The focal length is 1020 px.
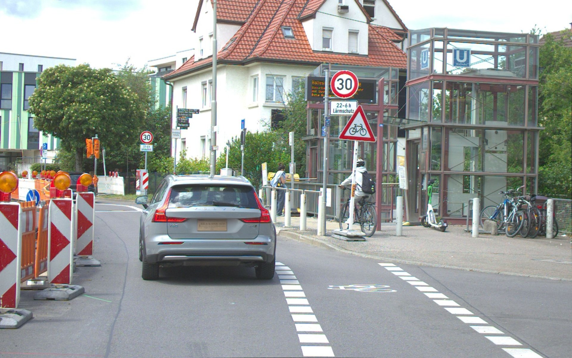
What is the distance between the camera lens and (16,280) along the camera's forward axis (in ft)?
32.6

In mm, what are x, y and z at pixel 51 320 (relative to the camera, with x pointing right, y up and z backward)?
(-2366, -1466, -10380)

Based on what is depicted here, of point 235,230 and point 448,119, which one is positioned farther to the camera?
point 448,119

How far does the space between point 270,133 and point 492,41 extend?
65.1 ft

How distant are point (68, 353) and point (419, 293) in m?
6.02

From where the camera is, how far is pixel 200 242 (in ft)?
43.1

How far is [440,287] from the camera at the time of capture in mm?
14232

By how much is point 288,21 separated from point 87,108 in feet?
39.4

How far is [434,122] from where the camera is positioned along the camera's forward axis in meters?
25.5

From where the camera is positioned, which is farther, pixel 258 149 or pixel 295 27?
pixel 295 27

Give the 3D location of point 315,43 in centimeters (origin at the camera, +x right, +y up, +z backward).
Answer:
(171, 722, -5623)

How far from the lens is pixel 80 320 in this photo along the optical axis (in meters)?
10.4

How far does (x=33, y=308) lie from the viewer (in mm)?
11039

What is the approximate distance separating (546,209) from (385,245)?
15.9ft

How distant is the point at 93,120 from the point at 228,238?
142 feet

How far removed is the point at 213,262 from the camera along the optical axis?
13089mm

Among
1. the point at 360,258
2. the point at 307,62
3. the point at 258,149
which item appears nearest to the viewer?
the point at 360,258

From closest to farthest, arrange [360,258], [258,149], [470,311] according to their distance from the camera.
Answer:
[470,311] < [360,258] < [258,149]

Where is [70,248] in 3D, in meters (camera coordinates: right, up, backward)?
(-2.57, -0.88, -12.30)

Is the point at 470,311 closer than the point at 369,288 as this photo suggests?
Yes

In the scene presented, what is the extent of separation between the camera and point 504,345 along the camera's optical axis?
30.9ft

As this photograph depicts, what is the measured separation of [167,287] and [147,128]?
4548 centimetres

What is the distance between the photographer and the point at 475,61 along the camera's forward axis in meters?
25.6
